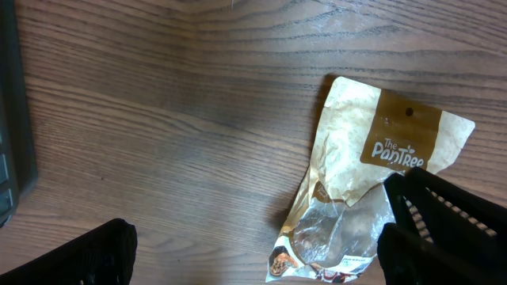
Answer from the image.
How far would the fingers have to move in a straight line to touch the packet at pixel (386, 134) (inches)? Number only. 7.5
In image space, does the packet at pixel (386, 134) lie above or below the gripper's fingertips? above
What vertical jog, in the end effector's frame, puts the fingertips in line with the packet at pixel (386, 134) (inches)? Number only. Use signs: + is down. 1.0
